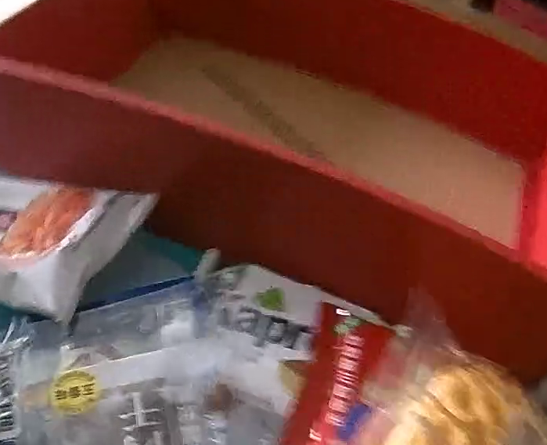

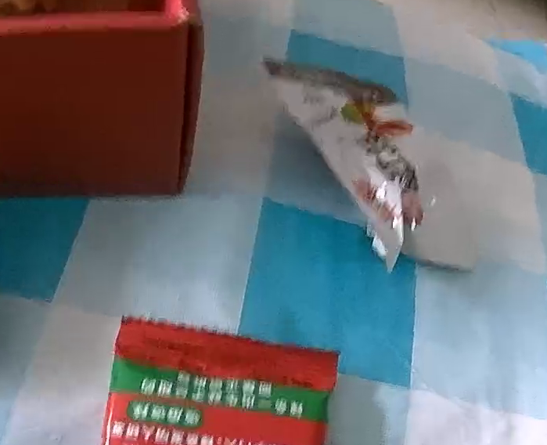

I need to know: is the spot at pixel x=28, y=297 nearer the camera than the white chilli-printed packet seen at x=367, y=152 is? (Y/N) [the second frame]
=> Y
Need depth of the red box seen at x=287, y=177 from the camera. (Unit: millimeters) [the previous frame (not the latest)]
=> 202
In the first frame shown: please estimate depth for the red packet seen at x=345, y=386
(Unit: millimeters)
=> 188
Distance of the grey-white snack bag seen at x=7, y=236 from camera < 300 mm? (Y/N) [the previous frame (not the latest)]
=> Y
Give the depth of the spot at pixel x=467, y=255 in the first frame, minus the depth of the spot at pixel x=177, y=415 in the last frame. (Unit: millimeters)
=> 54
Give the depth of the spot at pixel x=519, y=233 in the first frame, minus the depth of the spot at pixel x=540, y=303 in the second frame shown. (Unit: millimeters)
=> 97
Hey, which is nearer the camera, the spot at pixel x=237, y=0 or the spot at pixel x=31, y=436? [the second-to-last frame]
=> spot at pixel x=31, y=436
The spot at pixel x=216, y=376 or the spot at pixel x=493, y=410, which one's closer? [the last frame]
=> spot at pixel x=216, y=376
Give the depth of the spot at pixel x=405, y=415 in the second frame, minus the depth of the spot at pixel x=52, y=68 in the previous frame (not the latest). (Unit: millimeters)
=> -125
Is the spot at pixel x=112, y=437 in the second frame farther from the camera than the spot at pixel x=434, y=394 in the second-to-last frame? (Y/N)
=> N
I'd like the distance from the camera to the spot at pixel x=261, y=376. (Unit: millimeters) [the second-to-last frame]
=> 197
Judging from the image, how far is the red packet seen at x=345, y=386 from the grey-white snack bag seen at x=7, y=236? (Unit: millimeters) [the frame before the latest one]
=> 143
